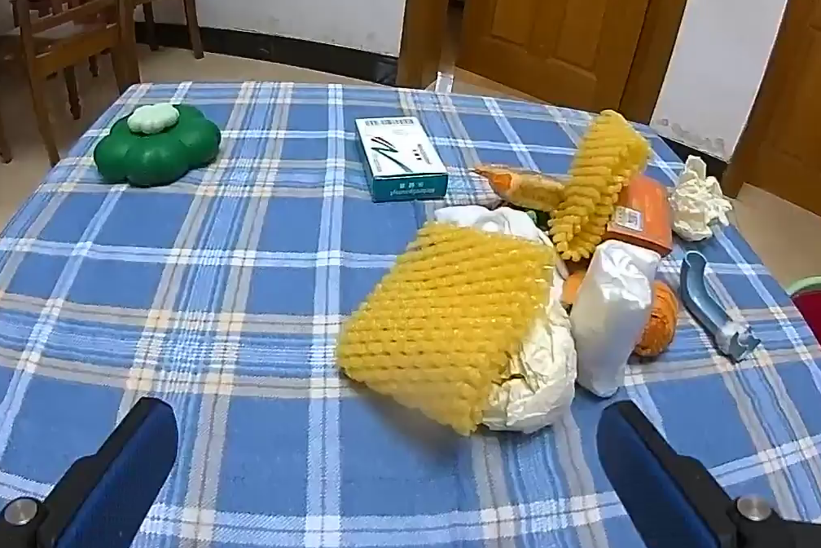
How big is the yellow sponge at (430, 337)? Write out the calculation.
Physical size ≈ 7.7 cm
Opposite edges: (396, 400), (489, 233)
Size in pixels = √((489 − 396)² + (400 − 233)²) = 191 px
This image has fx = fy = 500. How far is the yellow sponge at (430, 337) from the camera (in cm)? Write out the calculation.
Distance = focal length × physical size / size in pixels = 500 × 7.7 / 191 = 20.2 cm
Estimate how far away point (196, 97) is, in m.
0.439
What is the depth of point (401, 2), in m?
1.733
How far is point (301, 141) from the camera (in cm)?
38.3
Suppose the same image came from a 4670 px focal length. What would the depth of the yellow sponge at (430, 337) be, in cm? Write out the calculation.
Distance = focal length × physical size / size in pixels = 4670 × 7.7 / 191 = 188.3 cm
